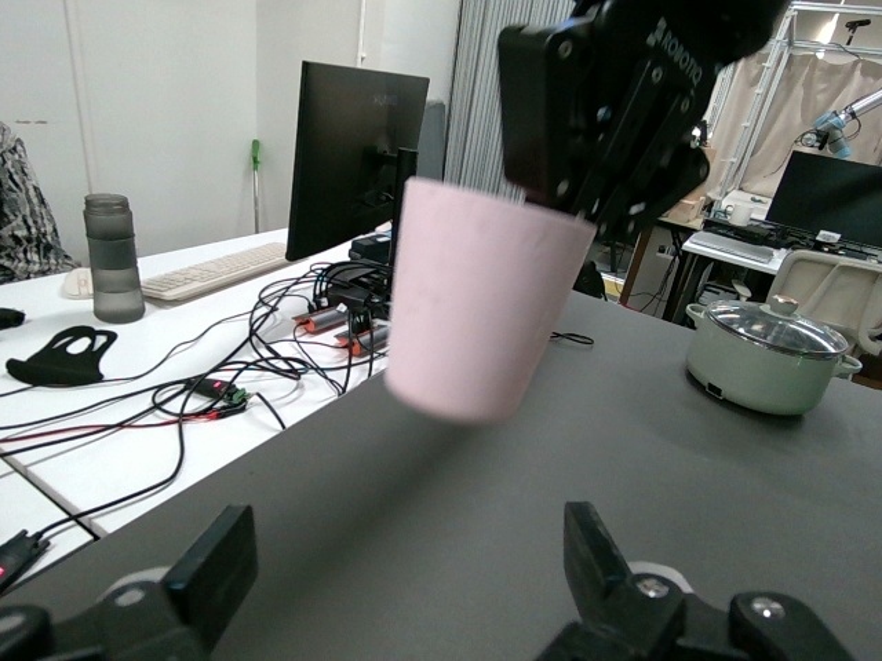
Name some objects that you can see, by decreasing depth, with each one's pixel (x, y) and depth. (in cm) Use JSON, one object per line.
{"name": "white mug", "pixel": [737, 215], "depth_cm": 244.7}
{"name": "black computer monitor", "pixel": [815, 193], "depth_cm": 227.0}
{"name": "white keyboard", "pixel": [760, 254], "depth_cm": 218.8}
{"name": "beige chair", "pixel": [839, 292], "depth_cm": 179.9}
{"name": "white keyboard", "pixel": [199, 278], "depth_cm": 110.1}
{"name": "white computer mouse", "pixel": [77, 284], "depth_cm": 100.3}
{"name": "black computer monitor", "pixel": [353, 124], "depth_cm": 94.8}
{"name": "gray water bottle", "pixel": [113, 263], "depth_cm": 89.5}
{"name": "black plastic part", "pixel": [8, 317], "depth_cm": 85.3}
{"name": "black plastic part", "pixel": [55, 365], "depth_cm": 78.1}

